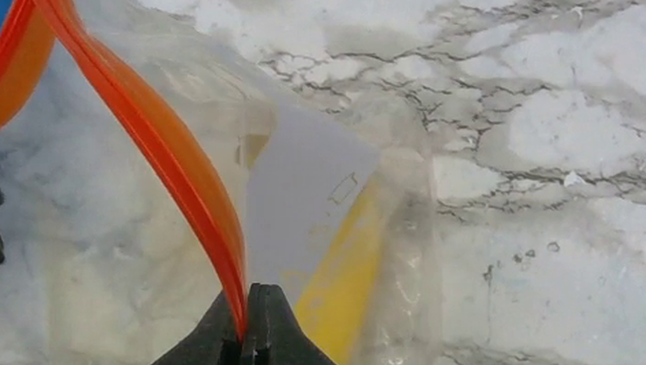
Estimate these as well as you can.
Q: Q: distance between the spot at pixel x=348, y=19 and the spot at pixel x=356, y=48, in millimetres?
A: 19
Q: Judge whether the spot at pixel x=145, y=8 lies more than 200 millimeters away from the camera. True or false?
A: True.
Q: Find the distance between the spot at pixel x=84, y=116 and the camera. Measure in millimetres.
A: 401
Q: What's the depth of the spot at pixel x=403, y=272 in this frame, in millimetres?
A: 338
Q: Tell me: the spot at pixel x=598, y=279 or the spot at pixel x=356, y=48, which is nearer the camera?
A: spot at pixel x=598, y=279
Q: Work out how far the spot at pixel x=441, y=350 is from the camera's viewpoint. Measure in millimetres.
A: 327
